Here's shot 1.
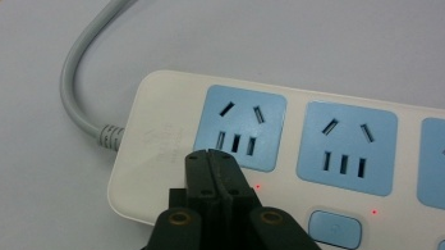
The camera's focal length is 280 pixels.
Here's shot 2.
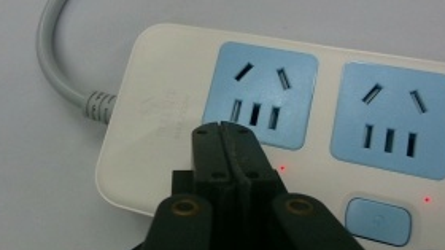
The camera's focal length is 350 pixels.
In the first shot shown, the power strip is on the right.
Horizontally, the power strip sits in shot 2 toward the right.
